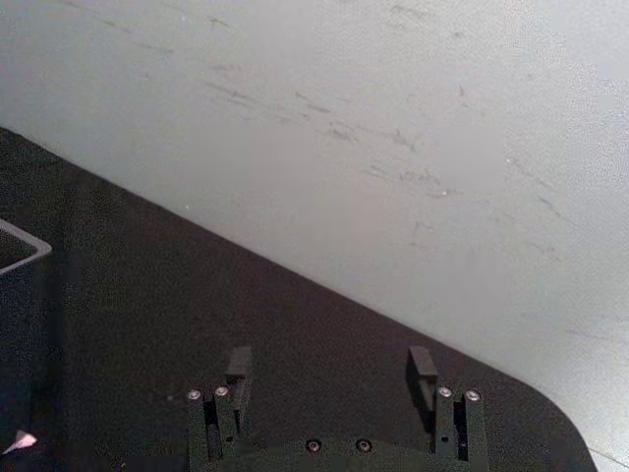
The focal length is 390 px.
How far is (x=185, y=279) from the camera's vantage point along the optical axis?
370 millimetres

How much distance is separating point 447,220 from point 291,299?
0.178 meters

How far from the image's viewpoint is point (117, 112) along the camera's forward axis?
0.453m

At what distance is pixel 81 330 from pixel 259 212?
21.9 centimetres

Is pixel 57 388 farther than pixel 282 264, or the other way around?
pixel 282 264

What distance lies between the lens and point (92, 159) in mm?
487

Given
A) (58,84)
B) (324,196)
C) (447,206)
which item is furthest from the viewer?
(58,84)

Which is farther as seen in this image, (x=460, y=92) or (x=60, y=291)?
(x=460, y=92)

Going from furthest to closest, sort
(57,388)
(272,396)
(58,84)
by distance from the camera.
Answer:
(58,84) > (272,396) > (57,388)

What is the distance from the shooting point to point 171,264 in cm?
38.3

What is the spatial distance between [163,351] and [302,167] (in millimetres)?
225

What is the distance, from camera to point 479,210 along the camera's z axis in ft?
1.241

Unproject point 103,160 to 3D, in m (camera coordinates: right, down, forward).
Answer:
(-0.262, -0.095, 0.483)

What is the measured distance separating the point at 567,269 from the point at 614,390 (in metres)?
0.151

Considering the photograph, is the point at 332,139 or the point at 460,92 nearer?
the point at 460,92

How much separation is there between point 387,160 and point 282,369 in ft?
0.723

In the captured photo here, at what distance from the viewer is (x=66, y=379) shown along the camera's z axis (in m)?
0.253

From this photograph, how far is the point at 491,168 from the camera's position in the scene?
1.187 feet

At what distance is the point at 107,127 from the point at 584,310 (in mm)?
564

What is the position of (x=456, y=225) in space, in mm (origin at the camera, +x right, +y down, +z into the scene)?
(145, -11, 390)

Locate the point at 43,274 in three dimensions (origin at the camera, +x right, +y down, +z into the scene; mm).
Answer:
(-221, 32, 316)

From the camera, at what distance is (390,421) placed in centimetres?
31.6

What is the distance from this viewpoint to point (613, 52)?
30.6cm
